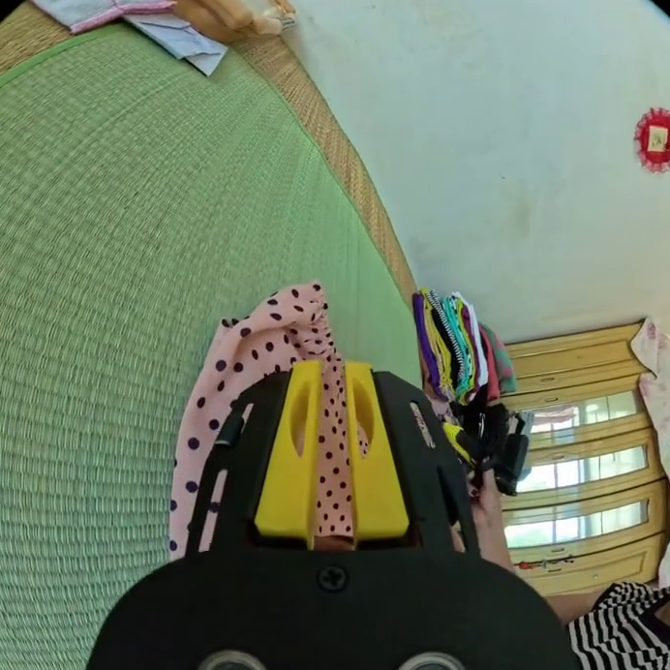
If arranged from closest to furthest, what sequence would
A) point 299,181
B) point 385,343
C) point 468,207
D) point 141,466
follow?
point 141,466 < point 299,181 < point 385,343 < point 468,207

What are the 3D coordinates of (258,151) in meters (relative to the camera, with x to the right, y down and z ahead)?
(-0.107, -0.266, 0.338)

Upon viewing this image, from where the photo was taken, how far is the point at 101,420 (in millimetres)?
125

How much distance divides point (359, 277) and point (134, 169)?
1.643 feet

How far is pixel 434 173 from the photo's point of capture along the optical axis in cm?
88.3

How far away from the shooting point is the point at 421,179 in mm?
918

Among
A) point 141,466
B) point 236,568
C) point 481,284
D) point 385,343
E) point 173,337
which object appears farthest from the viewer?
point 481,284

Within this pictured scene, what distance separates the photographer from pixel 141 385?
15.8cm

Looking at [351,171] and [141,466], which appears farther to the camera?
[351,171]

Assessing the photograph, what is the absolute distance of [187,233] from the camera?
0.219 metres

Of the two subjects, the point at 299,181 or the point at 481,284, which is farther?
the point at 481,284

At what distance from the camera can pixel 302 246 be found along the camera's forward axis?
1.328ft

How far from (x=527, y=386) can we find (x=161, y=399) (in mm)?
2392

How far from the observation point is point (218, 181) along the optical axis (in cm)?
26.2

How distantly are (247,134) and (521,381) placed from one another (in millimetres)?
2352

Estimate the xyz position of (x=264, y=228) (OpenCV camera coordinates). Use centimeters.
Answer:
(-8.7, -13.7, 32.7)

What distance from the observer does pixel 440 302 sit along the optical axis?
1.245 meters

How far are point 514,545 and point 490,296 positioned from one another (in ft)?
6.322

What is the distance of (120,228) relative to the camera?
0.524 feet

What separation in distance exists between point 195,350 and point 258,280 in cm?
12.0

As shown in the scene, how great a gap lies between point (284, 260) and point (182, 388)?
0.725 feet

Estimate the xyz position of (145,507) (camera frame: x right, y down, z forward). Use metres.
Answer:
(-0.129, 0.112, 0.131)

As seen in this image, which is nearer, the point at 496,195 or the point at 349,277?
the point at 349,277
